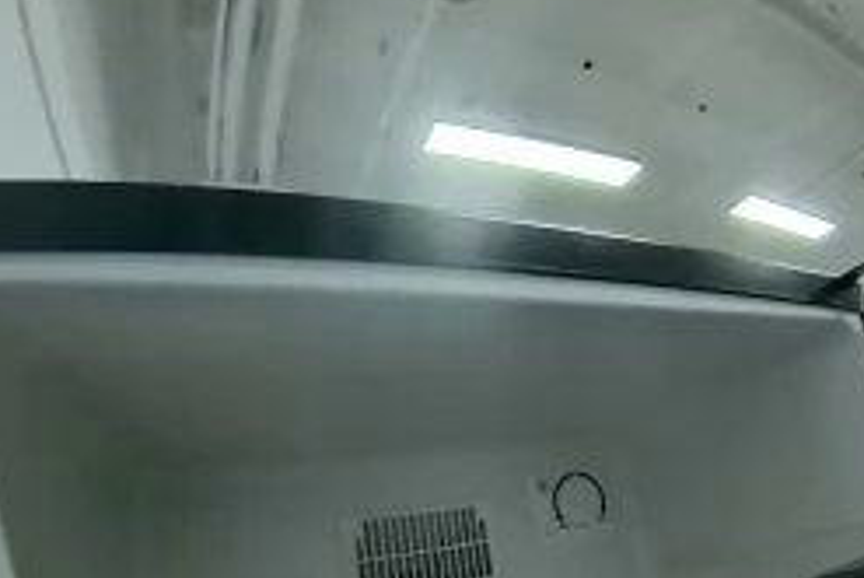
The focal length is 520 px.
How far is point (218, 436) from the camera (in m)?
0.23
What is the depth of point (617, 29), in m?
2.62
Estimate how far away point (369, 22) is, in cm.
233.5
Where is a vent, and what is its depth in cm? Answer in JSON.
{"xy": [432, 555], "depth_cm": 32.1}
